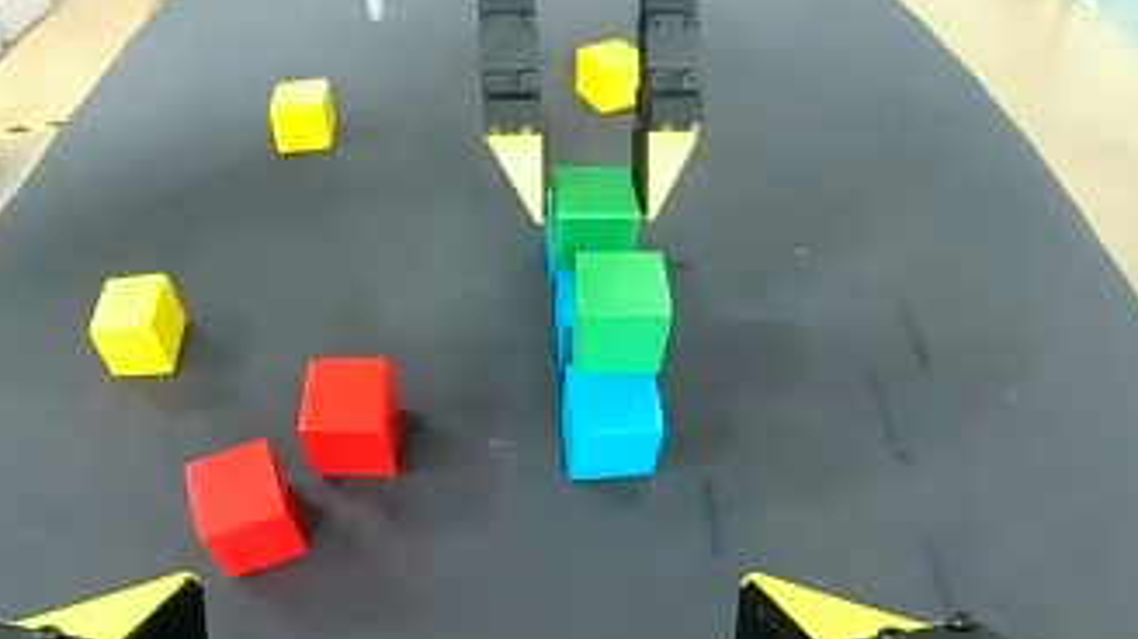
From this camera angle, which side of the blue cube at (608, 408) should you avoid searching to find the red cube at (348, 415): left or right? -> right
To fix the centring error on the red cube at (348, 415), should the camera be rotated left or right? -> left
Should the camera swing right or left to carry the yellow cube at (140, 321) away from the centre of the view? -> right
